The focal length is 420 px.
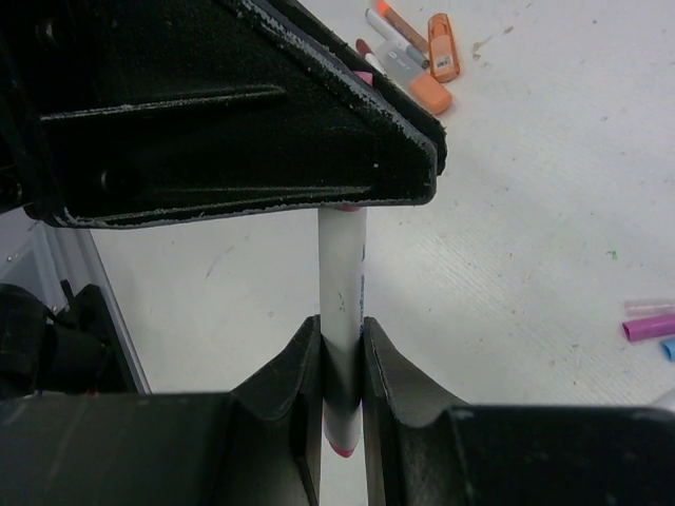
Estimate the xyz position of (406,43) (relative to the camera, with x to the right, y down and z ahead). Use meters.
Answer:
(0.062, -0.221, 0.423)

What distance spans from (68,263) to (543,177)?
0.560 metres

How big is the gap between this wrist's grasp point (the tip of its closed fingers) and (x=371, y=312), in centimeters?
19.5

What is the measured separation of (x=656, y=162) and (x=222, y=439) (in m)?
0.357

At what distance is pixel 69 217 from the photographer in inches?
3.39

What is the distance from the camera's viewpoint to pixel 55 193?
0.084m

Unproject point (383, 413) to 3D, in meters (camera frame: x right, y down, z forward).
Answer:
(0.006, 0.026, 0.070)

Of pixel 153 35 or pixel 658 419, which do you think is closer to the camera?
pixel 658 419

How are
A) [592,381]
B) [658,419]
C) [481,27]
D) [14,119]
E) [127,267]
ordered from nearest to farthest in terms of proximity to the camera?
[658,419] → [14,119] → [592,381] → [481,27] → [127,267]

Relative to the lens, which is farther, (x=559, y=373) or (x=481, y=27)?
(x=481, y=27)

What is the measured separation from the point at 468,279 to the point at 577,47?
22.5cm

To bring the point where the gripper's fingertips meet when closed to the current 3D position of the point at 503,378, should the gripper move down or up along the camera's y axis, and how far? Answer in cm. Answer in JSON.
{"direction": "down", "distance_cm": 6.4}

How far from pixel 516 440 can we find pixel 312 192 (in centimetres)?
6.6

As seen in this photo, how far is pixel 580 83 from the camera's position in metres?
0.338

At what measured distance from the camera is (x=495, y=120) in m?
0.358

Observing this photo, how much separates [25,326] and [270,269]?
210 millimetres

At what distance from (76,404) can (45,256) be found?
2.135 feet

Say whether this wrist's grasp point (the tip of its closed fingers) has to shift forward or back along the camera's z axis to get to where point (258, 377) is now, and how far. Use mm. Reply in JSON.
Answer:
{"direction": "back", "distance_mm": 58}

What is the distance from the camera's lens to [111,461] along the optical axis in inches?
1.20

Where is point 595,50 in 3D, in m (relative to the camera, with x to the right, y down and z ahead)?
(0.209, -0.176, 0.343)

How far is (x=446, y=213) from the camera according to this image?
346mm

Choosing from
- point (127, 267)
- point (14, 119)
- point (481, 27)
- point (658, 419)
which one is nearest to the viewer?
point (658, 419)

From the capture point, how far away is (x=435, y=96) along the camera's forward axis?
37.4 cm

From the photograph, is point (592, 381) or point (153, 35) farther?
point (592, 381)

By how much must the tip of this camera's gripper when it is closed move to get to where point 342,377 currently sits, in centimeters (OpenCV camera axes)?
(0.0, 1.7, -2.8)

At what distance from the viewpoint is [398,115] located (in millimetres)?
80

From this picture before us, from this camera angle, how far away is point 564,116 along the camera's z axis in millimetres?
334
